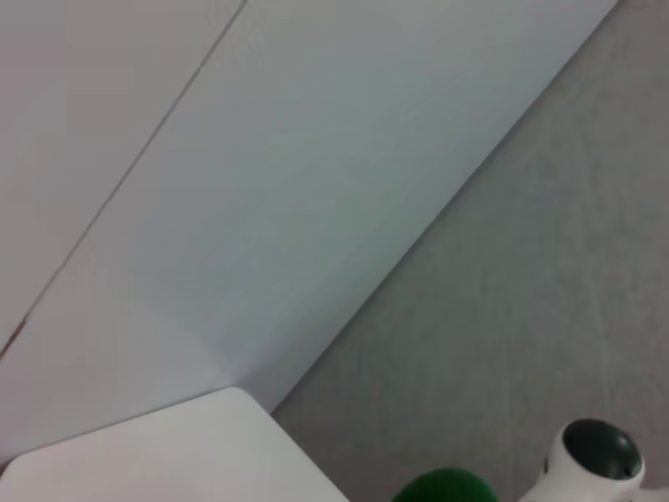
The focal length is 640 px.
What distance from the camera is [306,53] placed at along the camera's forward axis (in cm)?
44.6

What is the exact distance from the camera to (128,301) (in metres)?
0.487

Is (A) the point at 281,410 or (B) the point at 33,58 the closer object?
(B) the point at 33,58

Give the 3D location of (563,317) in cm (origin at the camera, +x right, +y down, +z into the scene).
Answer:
(38.3, 10.3, 103.8)

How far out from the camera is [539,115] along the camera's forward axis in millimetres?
1049

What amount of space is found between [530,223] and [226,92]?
765mm

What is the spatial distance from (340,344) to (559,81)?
59.2 centimetres

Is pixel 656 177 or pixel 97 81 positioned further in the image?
pixel 656 177

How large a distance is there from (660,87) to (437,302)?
48.3cm

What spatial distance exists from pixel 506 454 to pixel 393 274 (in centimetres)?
35.7

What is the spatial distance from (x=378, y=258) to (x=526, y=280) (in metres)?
0.257

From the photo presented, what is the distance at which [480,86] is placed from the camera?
2.606 feet

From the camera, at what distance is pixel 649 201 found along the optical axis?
989 millimetres

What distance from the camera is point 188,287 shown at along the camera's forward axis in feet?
1.800

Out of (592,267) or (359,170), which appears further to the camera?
(592,267)

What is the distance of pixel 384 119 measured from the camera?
630 millimetres

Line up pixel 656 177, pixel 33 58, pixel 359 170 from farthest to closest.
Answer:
1. pixel 656 177
2. pixel 359 170
3. pixel 33 58

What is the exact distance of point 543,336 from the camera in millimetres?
1051

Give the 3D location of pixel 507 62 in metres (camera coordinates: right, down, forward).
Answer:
(0.228, -0.243, 0.813)

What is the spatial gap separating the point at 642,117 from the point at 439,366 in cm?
51.7

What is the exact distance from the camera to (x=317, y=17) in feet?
1.403

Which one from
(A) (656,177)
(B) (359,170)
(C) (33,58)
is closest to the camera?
(C) (33,58)

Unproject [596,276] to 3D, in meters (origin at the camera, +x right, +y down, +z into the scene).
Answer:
(0.426, 0.036, 1.019)
